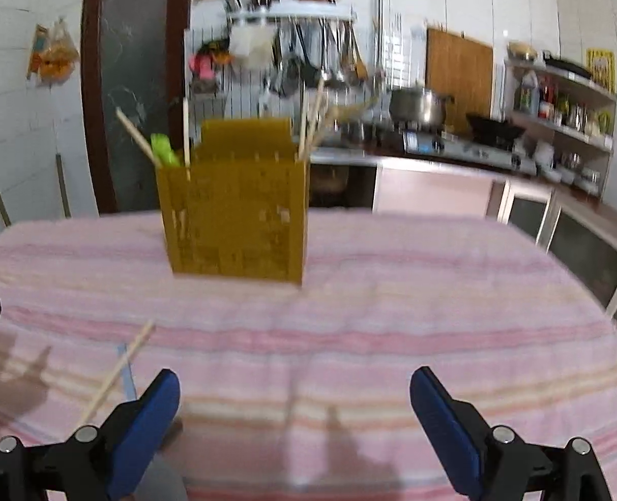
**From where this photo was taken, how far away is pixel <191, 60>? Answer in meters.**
1.273 meters.

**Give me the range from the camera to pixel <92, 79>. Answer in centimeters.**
123.4 centimeters or so.

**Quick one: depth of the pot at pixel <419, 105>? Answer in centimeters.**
Maybe 111.4 centimeters.

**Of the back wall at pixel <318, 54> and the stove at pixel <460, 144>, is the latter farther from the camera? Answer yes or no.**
no

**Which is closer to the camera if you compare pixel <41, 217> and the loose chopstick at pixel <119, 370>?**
The loose chopstick at pixel <119, 370> sits closer.

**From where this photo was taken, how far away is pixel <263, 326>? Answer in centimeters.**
Pixel <263, 326> sits about 26.4 centimeters away.

